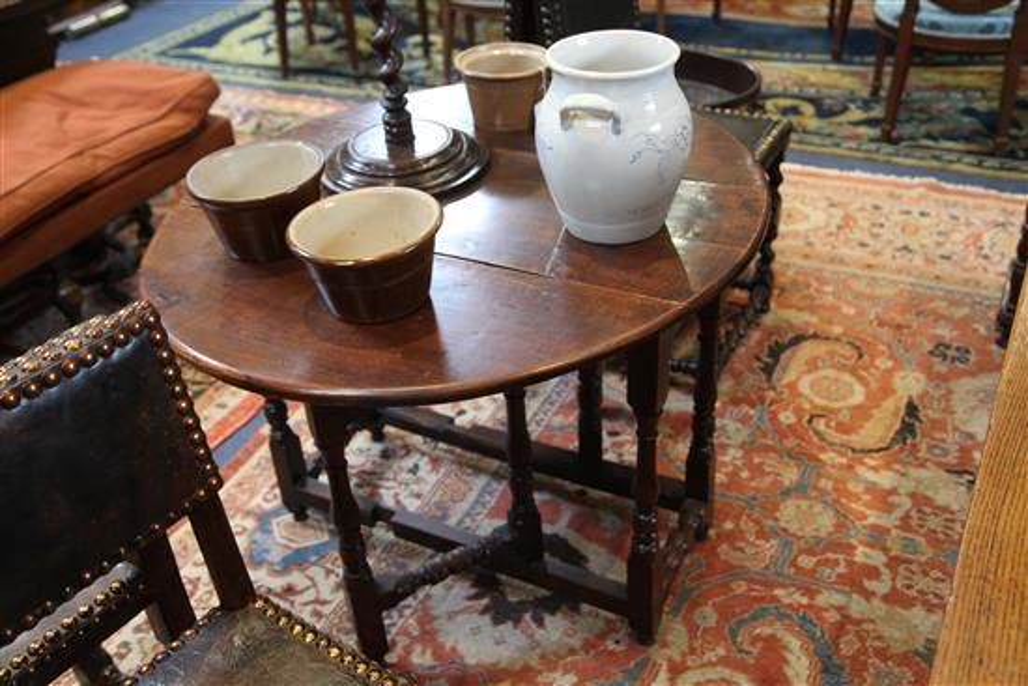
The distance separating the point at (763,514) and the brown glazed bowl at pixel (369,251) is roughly 3.7 feet.
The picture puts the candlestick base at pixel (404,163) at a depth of 8.2 feet.
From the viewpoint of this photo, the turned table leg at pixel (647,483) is 8.4 feet away.
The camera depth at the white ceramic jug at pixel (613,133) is 7.3 feet.
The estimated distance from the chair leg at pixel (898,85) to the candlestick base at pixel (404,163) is 8.1 feet.
